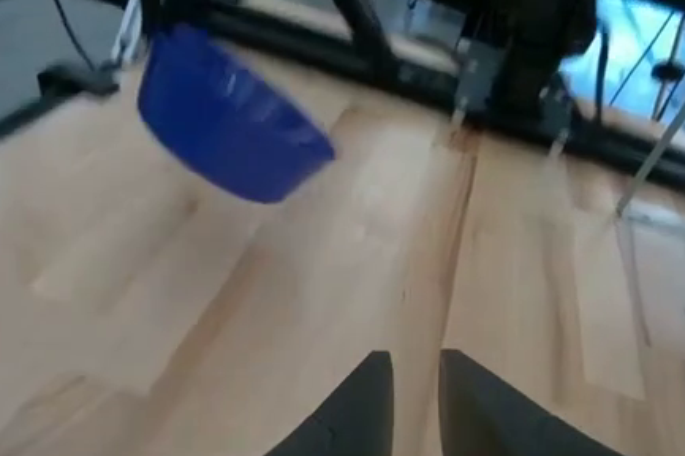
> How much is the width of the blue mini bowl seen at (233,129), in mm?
55 mm
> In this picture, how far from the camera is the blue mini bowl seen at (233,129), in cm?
24.0 cm.
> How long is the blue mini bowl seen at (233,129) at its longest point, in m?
Roughly 0.093 m at its longest.
